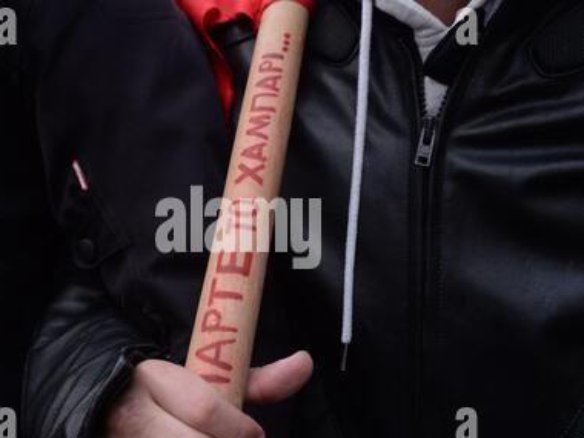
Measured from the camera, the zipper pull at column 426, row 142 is 36.5 inches away.
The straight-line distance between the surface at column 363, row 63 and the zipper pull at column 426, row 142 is 3.4 inches.
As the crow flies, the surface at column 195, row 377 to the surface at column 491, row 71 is 14.1 inches.
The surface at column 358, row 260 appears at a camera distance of 38.0 inches.
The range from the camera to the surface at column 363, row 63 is 37.0 inches.
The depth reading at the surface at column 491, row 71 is 36.4 inches.
